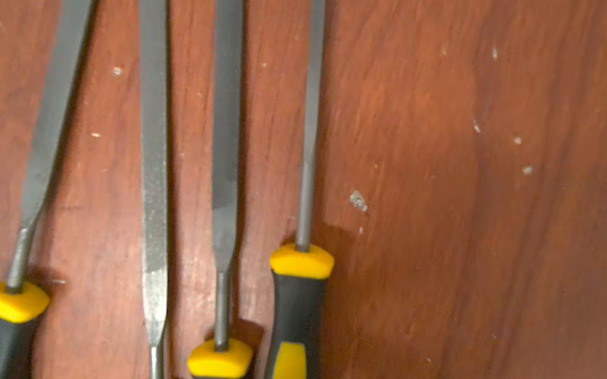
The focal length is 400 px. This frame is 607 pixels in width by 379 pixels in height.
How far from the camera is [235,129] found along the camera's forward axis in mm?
112

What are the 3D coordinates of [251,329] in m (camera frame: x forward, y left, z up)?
(0.123, 0.015, -0.039)

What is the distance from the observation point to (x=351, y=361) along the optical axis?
0.120 metres

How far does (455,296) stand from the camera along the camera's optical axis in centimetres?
11.3

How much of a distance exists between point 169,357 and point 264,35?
9.2 centimetres

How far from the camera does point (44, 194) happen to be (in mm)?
121

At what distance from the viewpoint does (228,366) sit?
117 mm

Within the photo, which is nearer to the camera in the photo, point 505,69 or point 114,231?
point 505,69

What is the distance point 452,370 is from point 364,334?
1.09 inches

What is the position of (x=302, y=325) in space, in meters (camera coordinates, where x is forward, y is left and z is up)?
(0.109, 0.000, -0.034)

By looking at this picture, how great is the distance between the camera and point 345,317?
0.118m

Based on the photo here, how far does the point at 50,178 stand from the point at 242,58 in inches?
2.51

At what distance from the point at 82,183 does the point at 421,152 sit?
0.096 metres

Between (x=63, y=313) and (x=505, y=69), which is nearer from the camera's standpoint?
(x=505, y=69)

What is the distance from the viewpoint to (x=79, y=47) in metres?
0.115

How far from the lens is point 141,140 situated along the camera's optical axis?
0.119 meters

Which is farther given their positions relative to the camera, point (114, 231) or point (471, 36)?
point (114, 231)

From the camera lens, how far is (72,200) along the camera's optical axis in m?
0.124

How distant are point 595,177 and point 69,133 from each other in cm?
14.7

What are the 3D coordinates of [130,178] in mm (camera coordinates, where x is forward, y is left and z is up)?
(121, 48, 3)

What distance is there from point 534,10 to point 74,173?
13.3 centimetres
